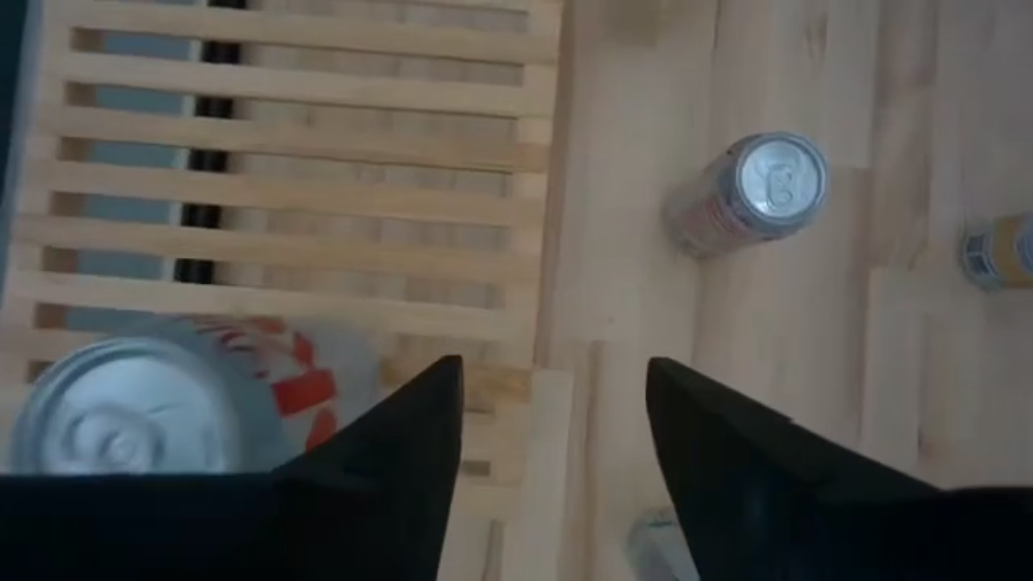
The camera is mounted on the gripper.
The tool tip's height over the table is 12.0 inches.
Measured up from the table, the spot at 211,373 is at 11.2 inches.
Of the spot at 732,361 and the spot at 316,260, the spot at 732,361 is lower.
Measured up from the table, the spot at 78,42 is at 6.5 inches.
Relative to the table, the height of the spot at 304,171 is 6.5 inches.
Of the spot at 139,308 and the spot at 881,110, the spot at 139,308 is higher.
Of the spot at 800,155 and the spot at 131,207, the spot at 131,207 is higher.
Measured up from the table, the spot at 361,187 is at 6.6 inches.
